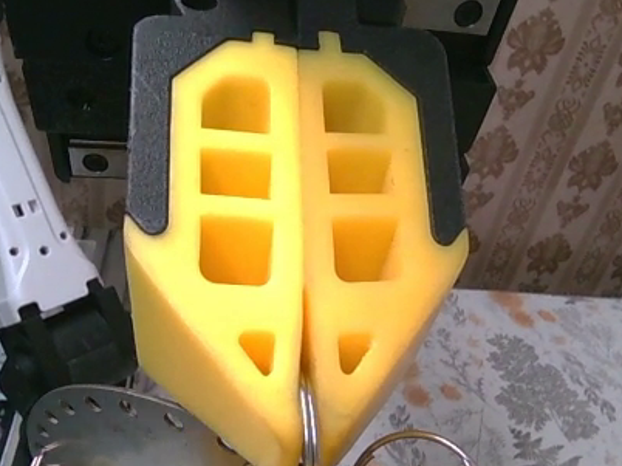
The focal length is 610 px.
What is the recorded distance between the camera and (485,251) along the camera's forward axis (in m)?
0.842

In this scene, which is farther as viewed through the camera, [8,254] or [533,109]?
[533,109]

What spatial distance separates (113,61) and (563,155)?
0.748m

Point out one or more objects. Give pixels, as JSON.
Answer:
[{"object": "keyring", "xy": [310, 432]}]

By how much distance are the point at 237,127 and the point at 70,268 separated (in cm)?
33.5

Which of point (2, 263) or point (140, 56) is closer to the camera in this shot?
point (140, 56)

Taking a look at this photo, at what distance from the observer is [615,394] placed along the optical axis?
2.143 ft

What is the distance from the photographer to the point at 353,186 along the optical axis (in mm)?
99

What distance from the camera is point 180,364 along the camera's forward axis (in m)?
0.087

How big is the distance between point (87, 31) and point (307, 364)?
0.079 metres

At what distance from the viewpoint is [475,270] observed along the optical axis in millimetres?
859

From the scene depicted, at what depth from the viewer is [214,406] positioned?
0.086 meters

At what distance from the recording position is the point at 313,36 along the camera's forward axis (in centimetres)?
10.4

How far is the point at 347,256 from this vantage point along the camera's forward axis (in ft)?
0.308

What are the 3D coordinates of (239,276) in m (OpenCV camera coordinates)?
(-0.011, 0.007, 0.092)

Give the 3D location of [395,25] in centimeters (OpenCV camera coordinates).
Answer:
(1.5, -3.7, 11.2)

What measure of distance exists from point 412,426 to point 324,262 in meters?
0.514
